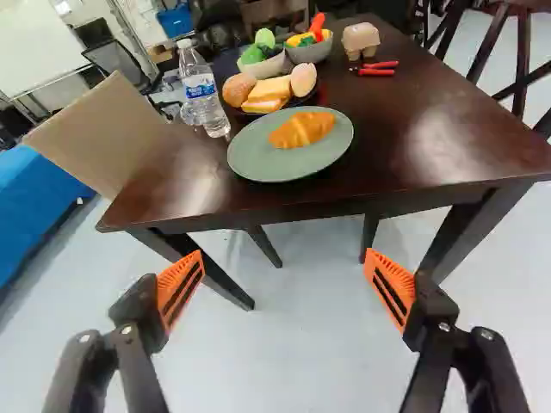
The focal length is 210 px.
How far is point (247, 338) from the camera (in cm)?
85.4
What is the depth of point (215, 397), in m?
0.758
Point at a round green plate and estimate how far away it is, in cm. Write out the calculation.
Location: (258, 159)
Edges: (228, 159), (353, 129)
Span in pixels = √((353 - 228)² + (159 - 129)²) = 129 px
Actual span ≈ 24.7 cm
Distance from the camera = focal length · actual span / span in pixels = 210 · 24.7 / 129 = 40.2 cm
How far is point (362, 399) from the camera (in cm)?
67.4
